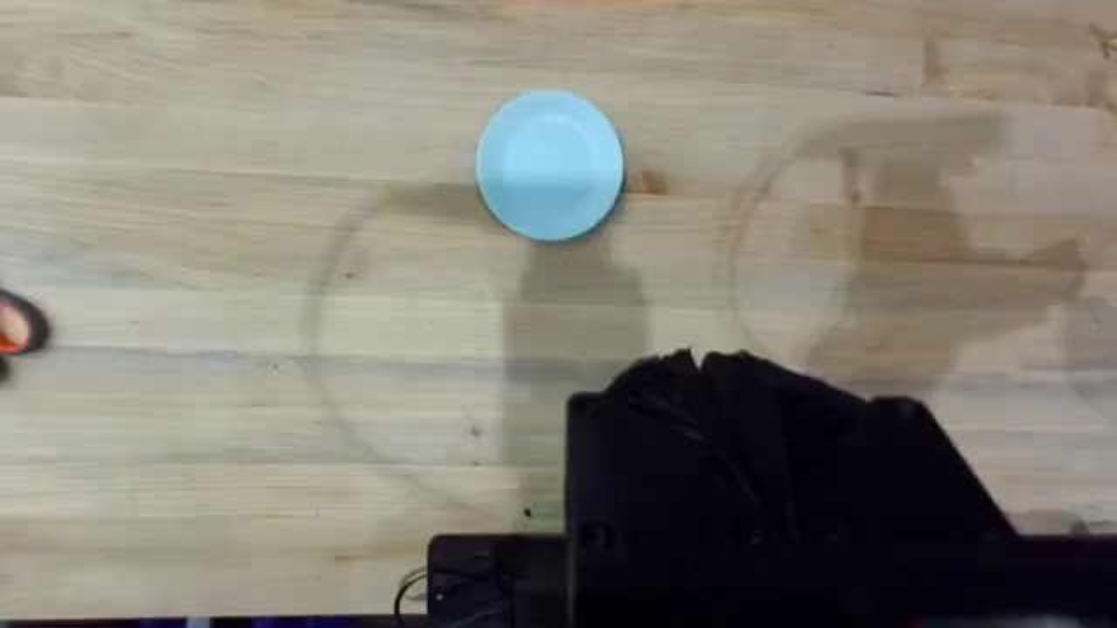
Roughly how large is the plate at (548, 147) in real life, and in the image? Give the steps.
Actual span ≈ 11.3 cm
Edges: (549, 91), (549, 239)
Span in the image = 239 − 91 = 148 px
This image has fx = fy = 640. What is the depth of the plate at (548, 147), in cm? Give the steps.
Distance = focal length × actual span / span in the image = 640 × 11.3 / 148 = 48.9 cm
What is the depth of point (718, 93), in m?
0.508
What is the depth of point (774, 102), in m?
0.513
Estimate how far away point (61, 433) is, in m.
0.495
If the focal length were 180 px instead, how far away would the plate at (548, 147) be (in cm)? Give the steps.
Distance = focal length × actual span / span in the image = 180 × 11.3 / 148 = 13.7 cm
